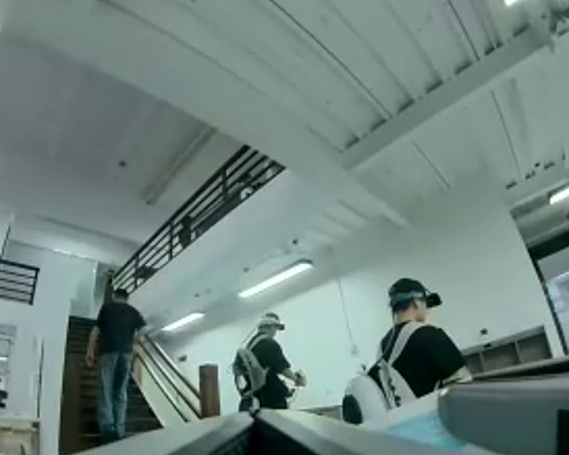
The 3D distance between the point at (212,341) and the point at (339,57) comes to 3.99m.
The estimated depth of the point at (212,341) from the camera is 4.36m.
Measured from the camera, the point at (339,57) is 1.75m away.
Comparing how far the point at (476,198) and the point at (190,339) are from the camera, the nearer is the point at (476,198).
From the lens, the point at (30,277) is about 4.71m away.
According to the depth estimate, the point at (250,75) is 1.76m from the camera.
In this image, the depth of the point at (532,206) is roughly 3.39m.
